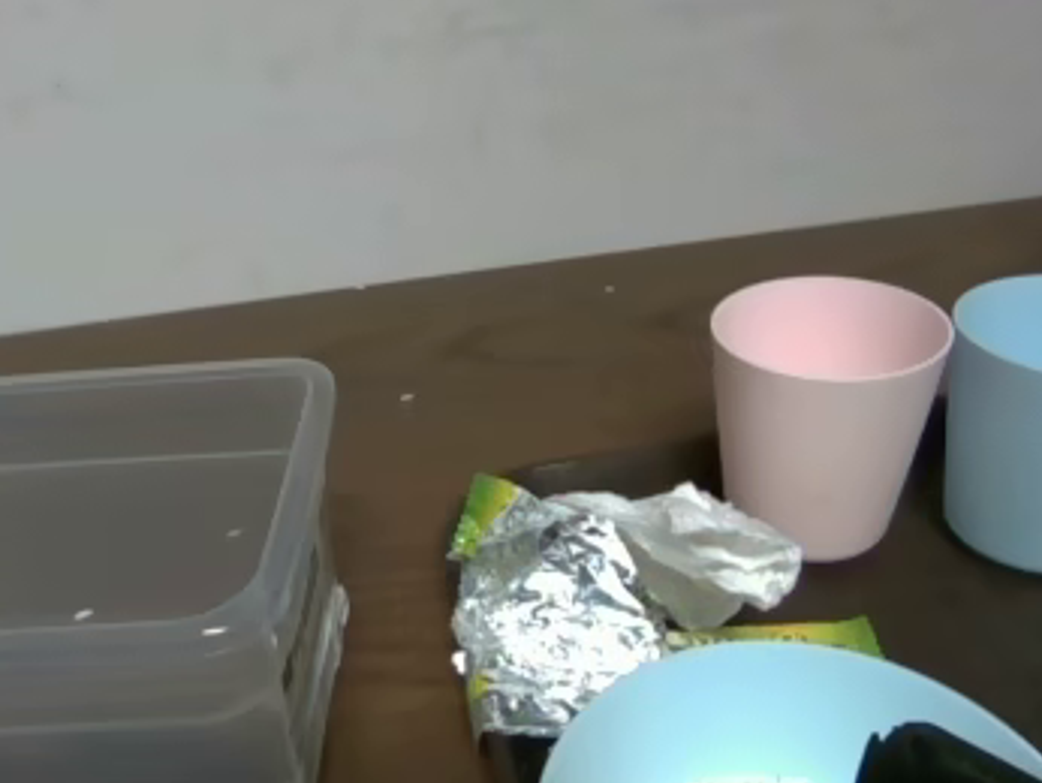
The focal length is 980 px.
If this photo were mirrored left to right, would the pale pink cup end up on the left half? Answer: Yes.
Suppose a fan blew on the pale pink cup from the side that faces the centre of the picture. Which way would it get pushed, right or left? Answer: Right.
